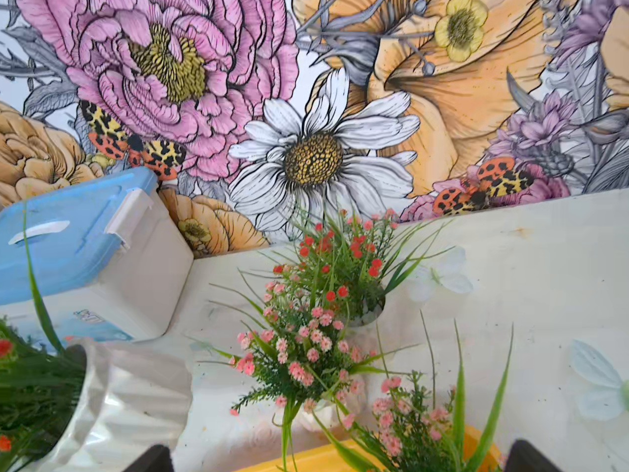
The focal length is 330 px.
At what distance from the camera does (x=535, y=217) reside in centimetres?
48.9

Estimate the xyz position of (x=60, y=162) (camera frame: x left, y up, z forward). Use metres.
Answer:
(0.427, 0.113, 0.607)

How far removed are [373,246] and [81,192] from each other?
519mm

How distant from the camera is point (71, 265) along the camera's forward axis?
441 millimetres

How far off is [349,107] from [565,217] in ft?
1.143

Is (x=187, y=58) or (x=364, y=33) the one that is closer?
(x=364, y=33)

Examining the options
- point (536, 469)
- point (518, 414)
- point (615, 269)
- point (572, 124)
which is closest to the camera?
point (536, 469)

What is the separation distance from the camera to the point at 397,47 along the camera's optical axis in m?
0.427

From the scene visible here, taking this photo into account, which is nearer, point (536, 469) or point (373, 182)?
point (536, 469)

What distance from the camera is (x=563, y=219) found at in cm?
47.2

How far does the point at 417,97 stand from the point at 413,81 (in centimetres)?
2.0

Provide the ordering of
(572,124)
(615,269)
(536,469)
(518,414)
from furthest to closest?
1. (572,124)
2. (615,269)
3. (518,414)
4. (536,469)

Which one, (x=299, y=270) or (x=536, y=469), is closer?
(x=536, y=469)

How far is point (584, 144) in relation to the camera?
0.464 metres

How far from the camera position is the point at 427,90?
452 mm

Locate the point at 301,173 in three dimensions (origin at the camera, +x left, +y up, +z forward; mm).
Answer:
(19, 92, 558)

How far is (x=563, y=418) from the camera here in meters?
0.308

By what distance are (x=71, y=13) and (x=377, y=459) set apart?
571 millimetres

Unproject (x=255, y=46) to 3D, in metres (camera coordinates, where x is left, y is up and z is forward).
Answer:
(0.073, 0.220, 0.449)

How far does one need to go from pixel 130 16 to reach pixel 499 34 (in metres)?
0.446

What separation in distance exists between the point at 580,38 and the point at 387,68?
224mm

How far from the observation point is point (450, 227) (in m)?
0.525

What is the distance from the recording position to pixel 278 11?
422 millimetres
